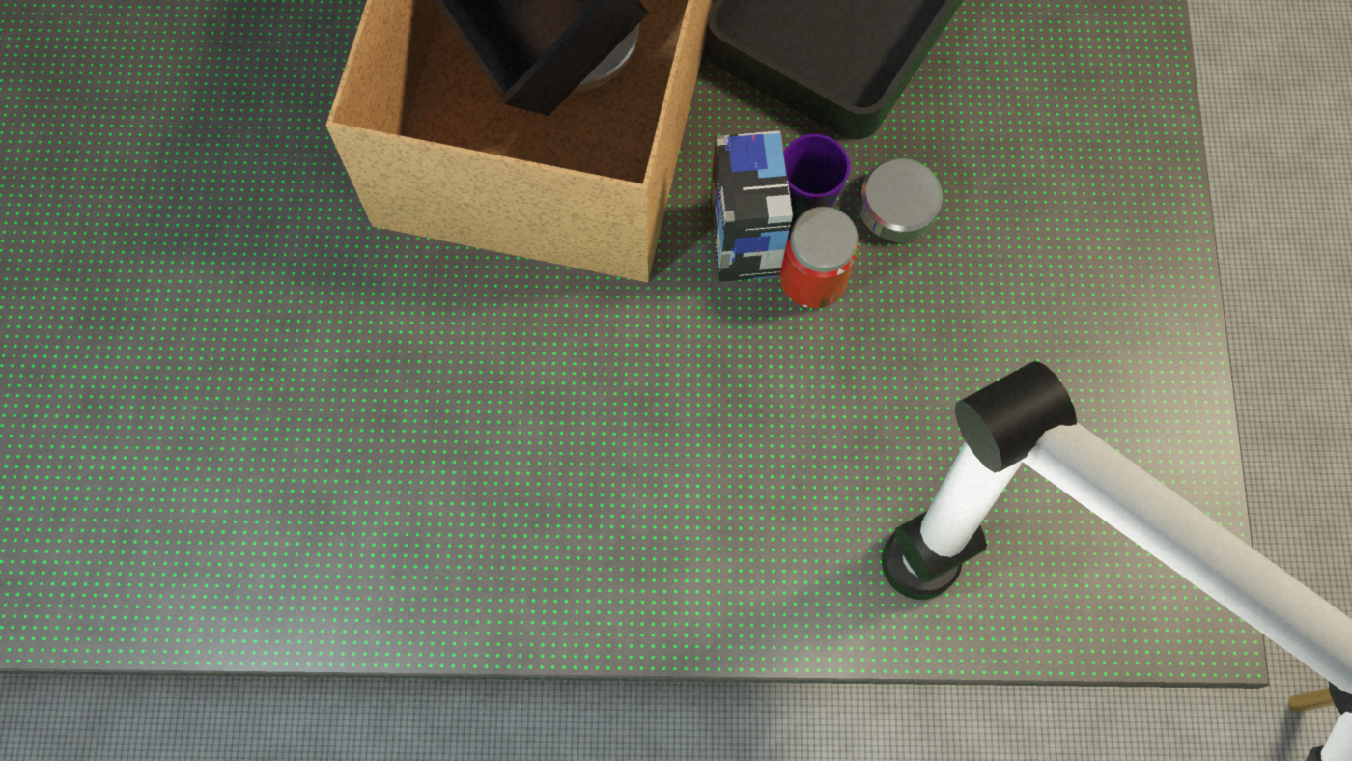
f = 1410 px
| depth at the jar at (819, 257) | 1.37 meters |
| estimated depth of the box at (749, 205) | 1.34 meters |
| the surface at (1067, 419) depth | 0.96 meters |
| Distance (the can at (900, 199), the cup at (815, 172)) | 0.09 meters |
| spatial distance the jar at (819, 257) to the surface at (722, 745) | 1.12 meters |
| distance from camera to the cup at (815, 172) | 1.48 meters |
| depth to the can at (900, 199) | 1.48 meters |
